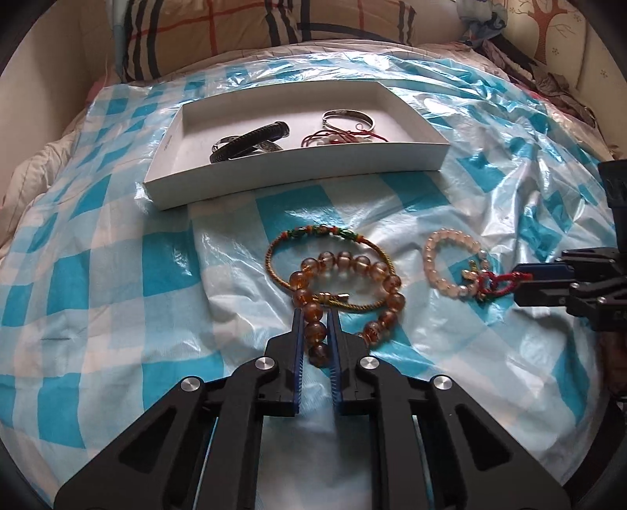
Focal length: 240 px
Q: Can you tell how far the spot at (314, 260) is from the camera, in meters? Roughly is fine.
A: 0.15
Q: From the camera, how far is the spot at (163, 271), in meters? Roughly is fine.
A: 0.16
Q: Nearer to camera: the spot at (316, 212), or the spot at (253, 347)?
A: spot at (253, 347)
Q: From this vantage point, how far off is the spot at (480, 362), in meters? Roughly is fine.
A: 0.10
